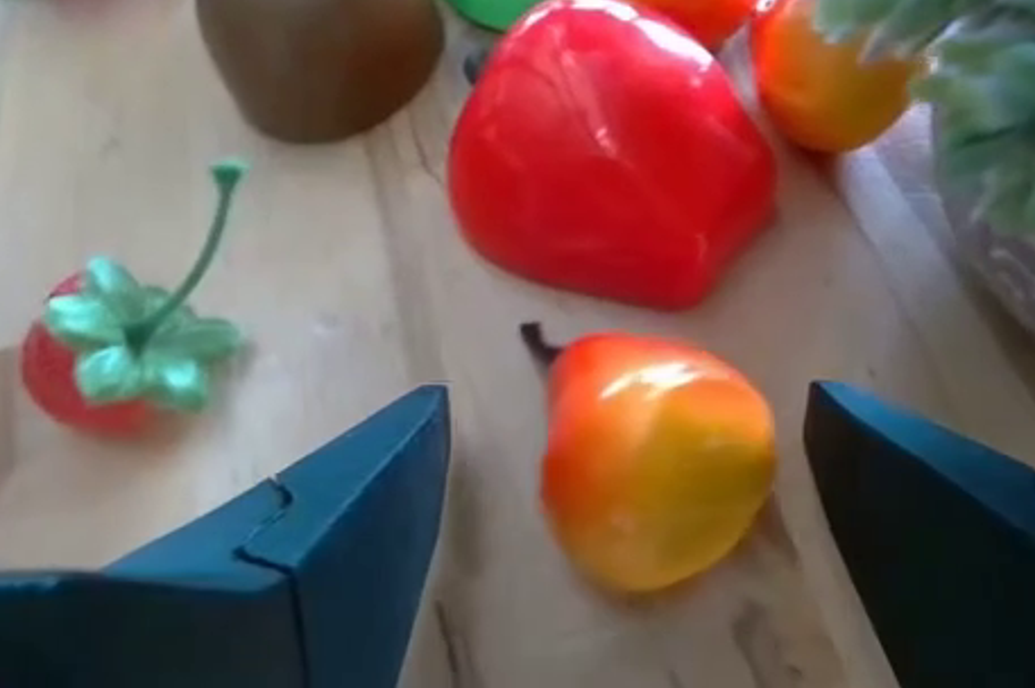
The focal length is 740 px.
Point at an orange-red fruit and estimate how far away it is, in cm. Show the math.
Pixel: (657, 458)
Opposite edges: (651, 590), (667, 340)
Size in pixels = √((667 − 651)² + (590 − 340)²) = 251 px
Physical size ≈ 3.1 cm
Depth = focal length × physical size ÷ size in pixels = 740 × 3.1 ÷ 251 = 9.1 cm
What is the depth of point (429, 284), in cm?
13.4
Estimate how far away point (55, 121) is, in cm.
16.4
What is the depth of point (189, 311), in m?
0.128
